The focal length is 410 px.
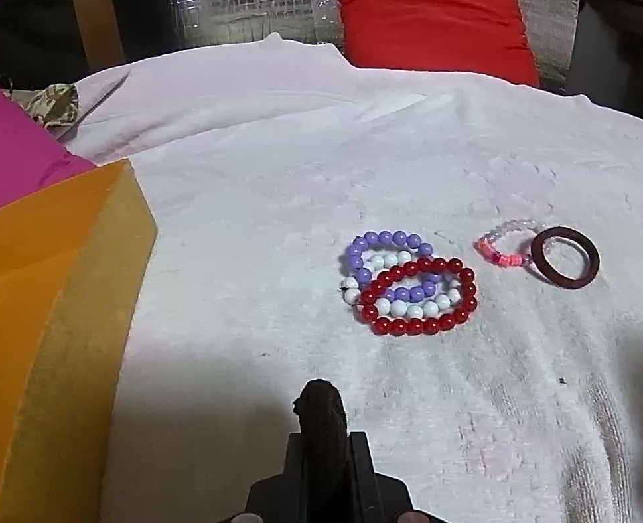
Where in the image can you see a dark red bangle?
(565,255)

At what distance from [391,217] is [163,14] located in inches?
35.96

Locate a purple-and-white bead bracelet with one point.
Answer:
(388,255)

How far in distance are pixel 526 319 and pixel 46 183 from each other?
0.452 meters

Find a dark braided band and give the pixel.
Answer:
(322, 415)

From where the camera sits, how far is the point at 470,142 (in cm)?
37.9

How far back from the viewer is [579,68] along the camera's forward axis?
844mm

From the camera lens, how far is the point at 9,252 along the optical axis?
0.269 metres

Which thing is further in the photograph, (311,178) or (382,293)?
(311,178)

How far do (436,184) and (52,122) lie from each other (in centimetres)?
47.1

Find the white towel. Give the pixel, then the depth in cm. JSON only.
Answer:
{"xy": [254, 164], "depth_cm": 36.7}

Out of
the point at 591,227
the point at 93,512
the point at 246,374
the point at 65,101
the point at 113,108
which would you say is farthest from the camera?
the point at 113,108

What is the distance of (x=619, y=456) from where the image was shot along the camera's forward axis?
13.4 cm

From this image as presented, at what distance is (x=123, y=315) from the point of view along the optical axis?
0.210 metres

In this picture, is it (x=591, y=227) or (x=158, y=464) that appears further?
(x=591, y=227)

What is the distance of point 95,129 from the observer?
0.484m

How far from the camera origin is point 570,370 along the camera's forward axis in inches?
6.86

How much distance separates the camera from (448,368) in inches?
7.30

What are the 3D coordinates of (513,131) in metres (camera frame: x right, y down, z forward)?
(0.215, -0.158, 0.415)

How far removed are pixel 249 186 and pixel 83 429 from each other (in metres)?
0.234

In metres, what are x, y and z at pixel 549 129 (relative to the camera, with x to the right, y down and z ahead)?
(0.278, -0.178, 0.436)
